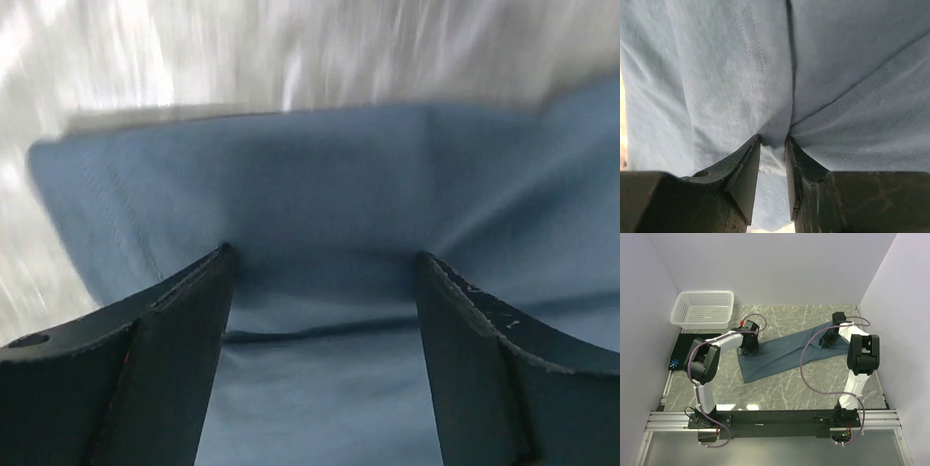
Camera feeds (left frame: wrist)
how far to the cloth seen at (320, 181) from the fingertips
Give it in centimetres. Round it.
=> 3 cm
